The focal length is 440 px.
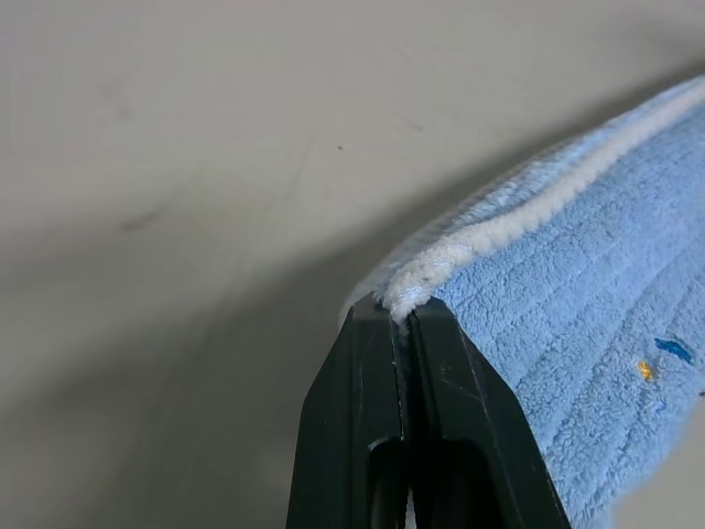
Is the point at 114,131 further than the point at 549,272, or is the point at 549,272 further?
the point at 114,131

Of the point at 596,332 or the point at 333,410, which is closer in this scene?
the point at 333,410

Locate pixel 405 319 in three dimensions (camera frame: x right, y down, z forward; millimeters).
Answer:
(10, 9, 80)

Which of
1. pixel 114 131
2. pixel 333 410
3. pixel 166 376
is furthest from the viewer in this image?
pixel 114 131

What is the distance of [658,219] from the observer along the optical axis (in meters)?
0.152

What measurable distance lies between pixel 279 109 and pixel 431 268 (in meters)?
0.125

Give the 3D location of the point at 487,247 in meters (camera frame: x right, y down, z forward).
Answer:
(0.036, -0.006, 0.118)

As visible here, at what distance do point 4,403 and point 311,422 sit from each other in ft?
0.312

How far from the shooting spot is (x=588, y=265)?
132mm

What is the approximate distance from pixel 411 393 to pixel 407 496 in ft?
0.049

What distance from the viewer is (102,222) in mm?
142

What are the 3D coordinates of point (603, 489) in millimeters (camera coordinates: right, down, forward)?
(60, 53, 104)

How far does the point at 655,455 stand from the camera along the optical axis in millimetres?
113

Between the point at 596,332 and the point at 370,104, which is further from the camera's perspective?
the point at 370,104

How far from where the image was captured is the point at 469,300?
0.110m

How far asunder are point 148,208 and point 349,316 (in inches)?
4.03

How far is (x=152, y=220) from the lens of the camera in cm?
14.6

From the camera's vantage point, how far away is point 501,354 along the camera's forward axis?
108 mm

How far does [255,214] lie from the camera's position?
0.510 ft

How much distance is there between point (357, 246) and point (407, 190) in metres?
0.036

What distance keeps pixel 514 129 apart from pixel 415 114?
4.8 centimetres

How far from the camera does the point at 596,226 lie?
0.140 meters

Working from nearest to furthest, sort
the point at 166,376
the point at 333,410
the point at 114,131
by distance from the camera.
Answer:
the point at 333,410 → the point at 166,376 → the point at 114,131
